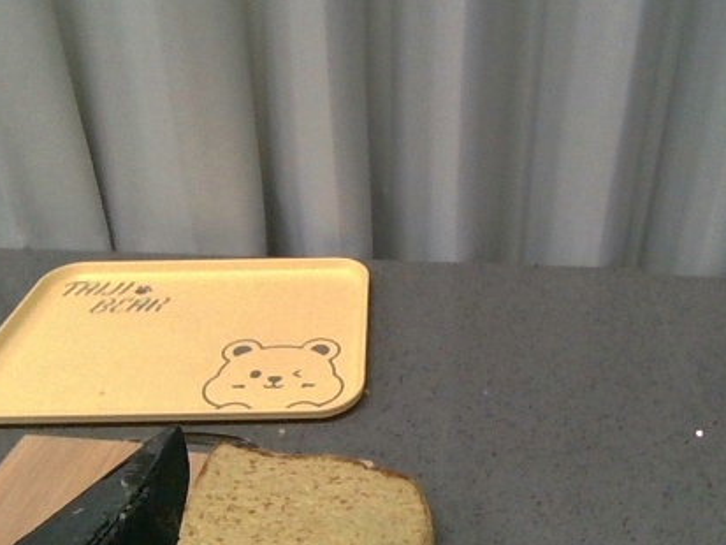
Query: So how far away from us is the surface at (403, 0) in this picture in millimetres?
Result: approximately 630 millimeters
Query: Which of these is closer to the viewer: the surface at (614, 150) or the surface at (304, 449)?
Result: the surface at (304, 449)
Query: The surface at (653, 243) — depth in millimetres?
Result: approximately 713 millimeters
Query: What's the camera's distance to the surface at (64, 74) in millimetres?
Result: approximately 671 millimeters
Query: how far between the surface at (614, 150) and the surface at (64, 74)
Report lengths in millimetres.
Result: approximately 517 millimeters
